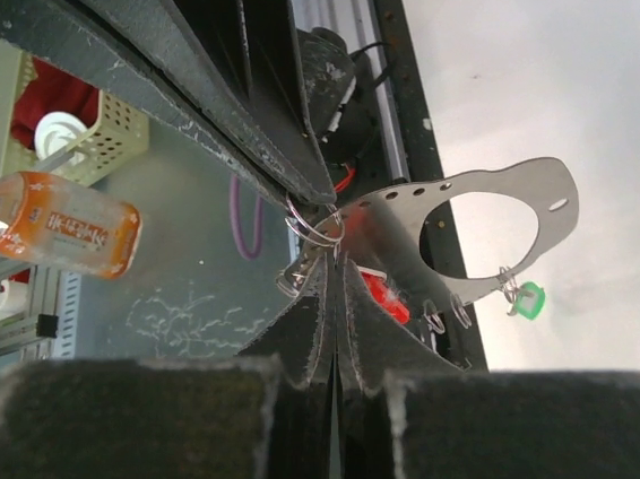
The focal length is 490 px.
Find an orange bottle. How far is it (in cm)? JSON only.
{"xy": [49, 221], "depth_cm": 50.4}
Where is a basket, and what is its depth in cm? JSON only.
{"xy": [112, 142], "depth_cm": 62.7}
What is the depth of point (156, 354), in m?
0.53
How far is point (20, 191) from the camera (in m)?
0.49
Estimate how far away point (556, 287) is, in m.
0.36
